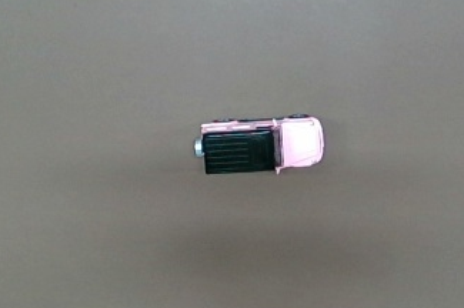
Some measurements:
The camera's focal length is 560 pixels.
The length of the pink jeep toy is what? Approximately 13.0 cm.
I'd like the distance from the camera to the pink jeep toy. Approximately 54.9 cm.
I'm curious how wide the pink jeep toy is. Approximately 5.1 cm.
